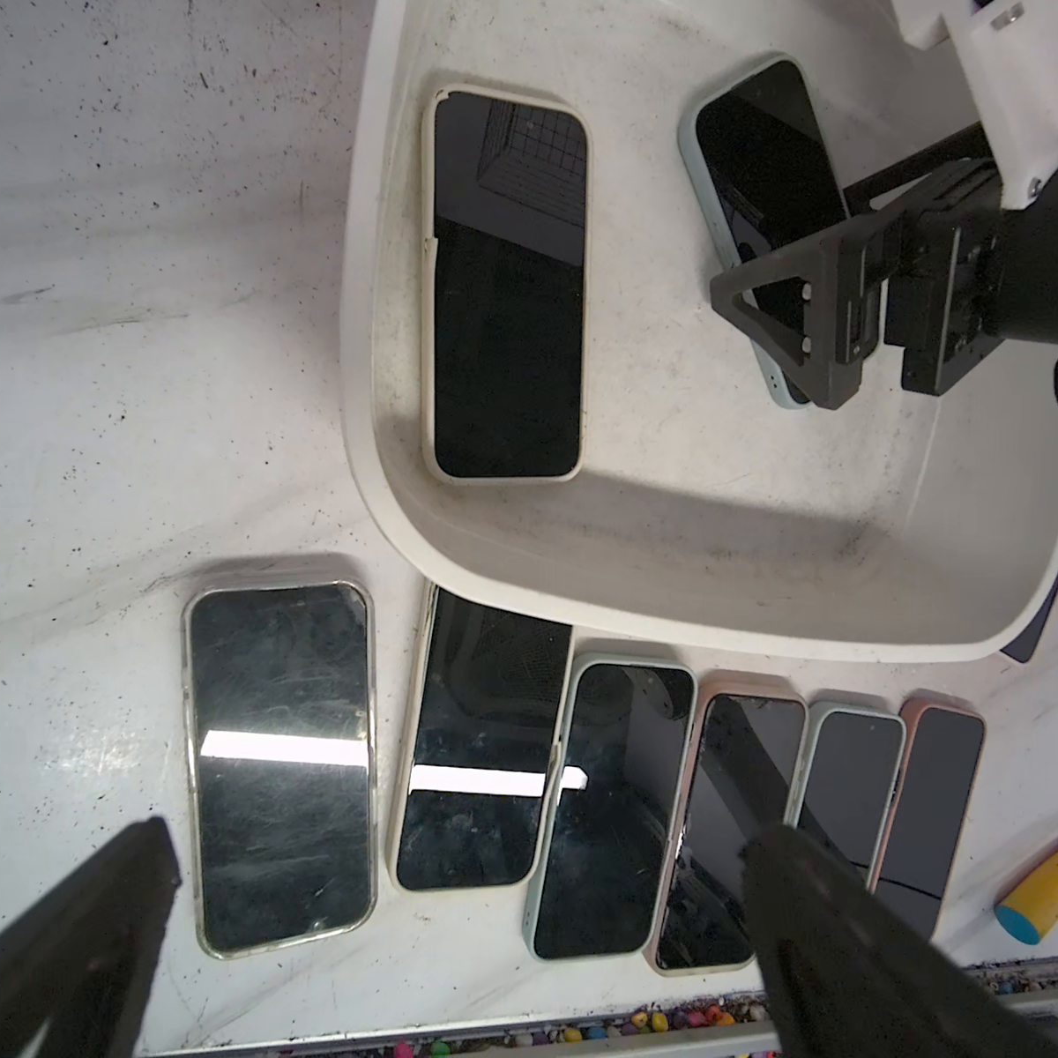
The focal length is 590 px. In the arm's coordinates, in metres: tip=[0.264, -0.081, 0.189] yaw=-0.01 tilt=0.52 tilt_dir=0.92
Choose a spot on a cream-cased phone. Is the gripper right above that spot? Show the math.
Cream-cased phone: pixel (505, 282)
Going straight down, the gripper lands at: (342, 624)
Error right in the picture: about 0.071 m
Error up in the picture: about 0.137 m
Picture right, in the arm's axes = (cos(yaw), sin(yaw)) = (cos(-0.01), sin(-0.01)) = (1.000, -0.010)
Picture up, in the arm's axes = (-sin(yaw), cos(yaw)) = (0.010, 1.000)
Move = error right * picture right + error up * picture up = 0.071 * (1.000, -0.010) + 0.137 * (0.010, 1.000) = (0.072, 0.136) m
Target = tip + move = (0.264, -0.081) + (0.072, 0.136) = (0.336, 0.055) m
Length of the move = sqrt(0.072^2 + 0.136^2) = 0.154 m
Lined up (within 0.02 m)? 0.154 >= 0.02, so no
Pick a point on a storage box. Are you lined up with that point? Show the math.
Storage box: pixel (688, 632)
Going straight down, the gripper lands at: (342, 624)
Error right in the picture: about 0.116 m
Error up in the picture: about 0.003 m
Picture right, in the arm's axes = (cos(yaw), sin(yaw)) = (cos(-0.01), sin(-0.01)) = (1.000, -0.010)
Picture up, in the arm's axes = (-sin(yaw), cos(yaw)) = (0.010, 1.000)
Move = error right * picture right + error up * picture up = 0.116 * (1.000, -0.010) + 0.003 * (0.010, 1.000) = (0.116, 0.002) m
Target = tip + move = (0.264, -0.081) + (0.116, 0.002) = (0.380, -0.079) m
Length of the move = sqrt(0.116^2 + 0.002^2) = 0.116 m
Lined up (within 0.02 m)? 0.116 >= 0.02, so no
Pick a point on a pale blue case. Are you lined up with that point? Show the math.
Pale blue case: pixel (757, 154)
Going straight down, the gripper lands at: (342, 624)
Error right in the picture: about 0.202 m
Error up in the picture: about 0.204 m
Picture right, in the arm's axes = (cos(yaw), sin(yaw)) = (cos(-0.01), sin(-0.01)) = (1.000, -0.010)
Picture up, in the arm's axes = (-sin(yaw), cos(yaw)) = (0.010, 1.000)
Move = error right * picture right + error up * picture up = 0.202 * (1.000, -0.010) + 0.204 * (0.010, 1.000) = (0.204, 0.202) m
Target = tip + move = (0.264, -0.081) + (0.204, 0.202) = (0.468, 0.121) m
Length of the move = sqrt(0.204^2 + 0.202^2) = 0.287 m
Lined up (within 0.02 m)? 0.287 >= 0.02, so no
